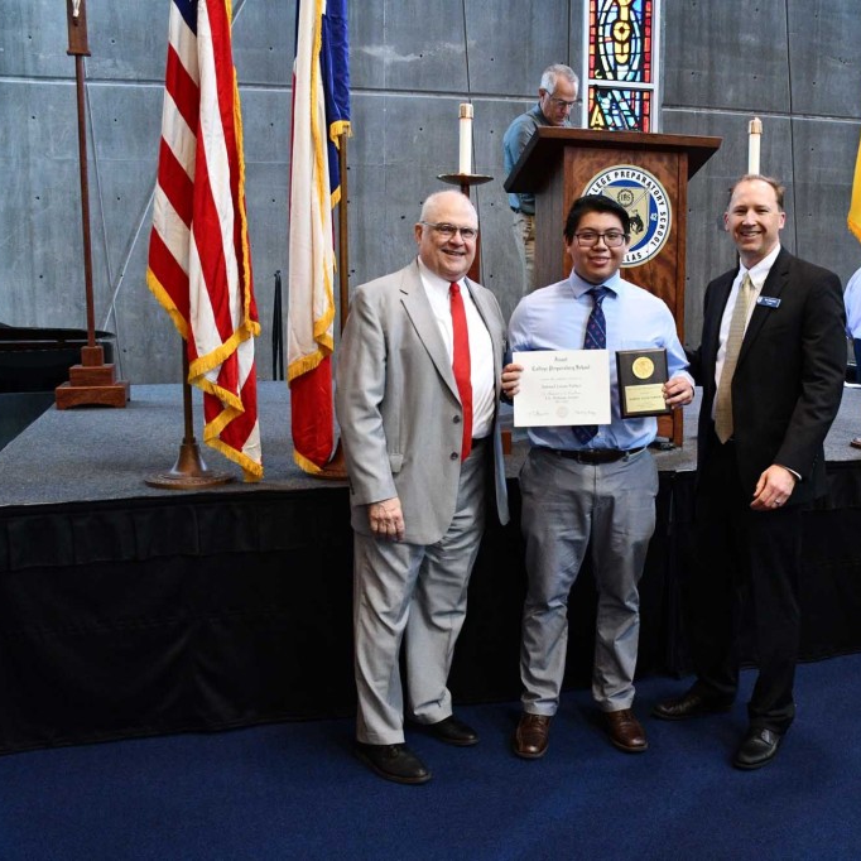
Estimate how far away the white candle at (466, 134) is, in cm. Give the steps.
Edges: (466, 102), (465, 175)
Real size ≈ 24.2 cm
Apparent size = √((466 − 465)² + (175 − 102)²) = 73 px
Focal length ≈ 910 px
Distance = focal length × real size / apparent size = 910 × 24.2 / 73 = 301.7 cm
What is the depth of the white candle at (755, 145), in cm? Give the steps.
Edges: (755, 116), (754, 174)
Real size ≈ 21.4 cm
Apparent size = √((755 − 754)² + (174 − 116)²) = 58 px
Distance = focal length × real size / apparent size = 910 × 21.4 / 58 = 335.8 cm
